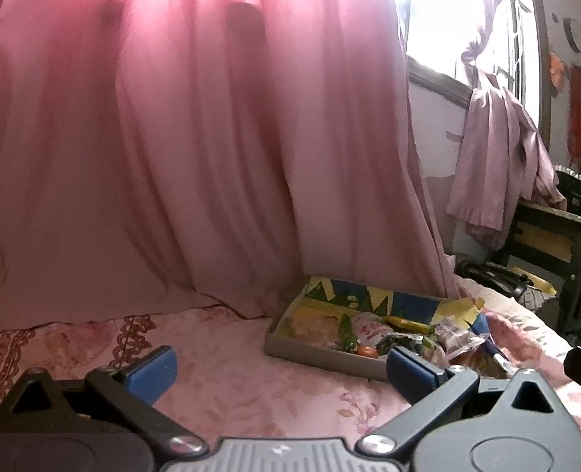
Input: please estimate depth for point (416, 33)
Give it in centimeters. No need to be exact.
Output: Approximately 77cm
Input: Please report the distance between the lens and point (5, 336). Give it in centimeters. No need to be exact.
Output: Approximately 30cm
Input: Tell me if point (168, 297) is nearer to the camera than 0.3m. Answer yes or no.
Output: No
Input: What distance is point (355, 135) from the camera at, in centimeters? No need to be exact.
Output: Approximately 60cm
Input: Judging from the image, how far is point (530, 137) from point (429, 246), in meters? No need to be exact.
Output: Approximately 0.59m
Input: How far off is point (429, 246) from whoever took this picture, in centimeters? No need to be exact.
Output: Approximately 60cm
